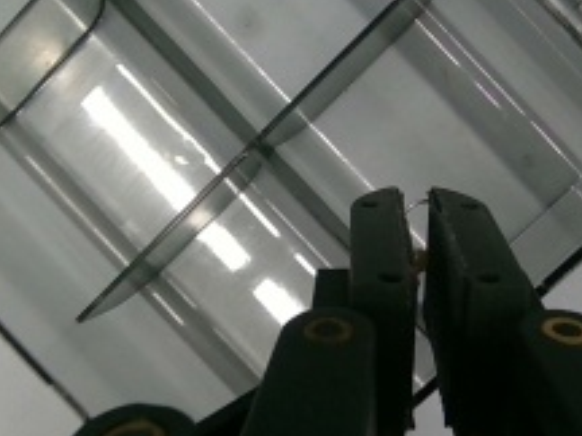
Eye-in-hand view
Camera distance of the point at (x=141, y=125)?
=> 0.159 m.
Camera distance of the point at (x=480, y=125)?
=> 0.141 m.
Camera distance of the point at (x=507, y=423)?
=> 0.071 m.
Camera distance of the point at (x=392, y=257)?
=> 0.080 m.
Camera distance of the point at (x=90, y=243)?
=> 0.165 m.
